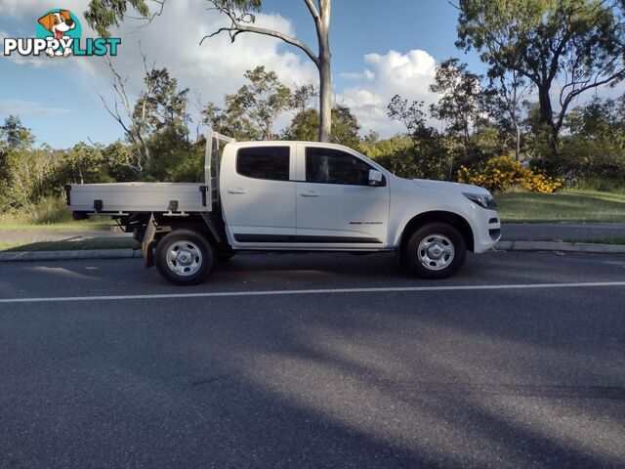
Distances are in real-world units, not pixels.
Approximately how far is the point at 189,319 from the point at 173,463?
2.73 metres

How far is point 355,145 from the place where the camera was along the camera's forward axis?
1078 inches

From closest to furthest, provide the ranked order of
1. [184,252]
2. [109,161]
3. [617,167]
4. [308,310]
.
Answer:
[308,310]
[184,252]
[617,167]
[109,161]

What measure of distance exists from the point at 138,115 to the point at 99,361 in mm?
25823

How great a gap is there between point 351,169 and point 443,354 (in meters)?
3.41

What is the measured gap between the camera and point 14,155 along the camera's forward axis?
1048 inches

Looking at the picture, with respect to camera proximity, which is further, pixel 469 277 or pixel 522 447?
pixel 469 277

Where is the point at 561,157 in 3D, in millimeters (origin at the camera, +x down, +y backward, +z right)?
(-3682, -24016, 11938)

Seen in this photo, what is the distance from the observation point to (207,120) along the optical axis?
29.6m

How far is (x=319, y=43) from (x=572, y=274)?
34.5 ft

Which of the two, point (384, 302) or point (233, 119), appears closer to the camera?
point (384, 302)

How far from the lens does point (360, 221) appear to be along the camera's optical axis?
697 centimetres

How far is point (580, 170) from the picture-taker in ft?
78.9

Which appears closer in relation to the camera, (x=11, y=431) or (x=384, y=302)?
(x=11, y=431)

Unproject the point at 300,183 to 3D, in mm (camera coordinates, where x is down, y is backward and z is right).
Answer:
(-715, -6973, -170)

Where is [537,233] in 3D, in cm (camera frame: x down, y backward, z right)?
(-3, -1087, 489)

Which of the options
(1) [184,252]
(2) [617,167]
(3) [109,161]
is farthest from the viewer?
(3) [109,161]

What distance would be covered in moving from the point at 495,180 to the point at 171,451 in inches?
814

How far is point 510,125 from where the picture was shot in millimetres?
26938

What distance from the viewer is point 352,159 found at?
23.1ft

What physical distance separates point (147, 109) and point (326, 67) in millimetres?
16459

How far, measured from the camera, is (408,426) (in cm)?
311

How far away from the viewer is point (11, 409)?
3.41 m
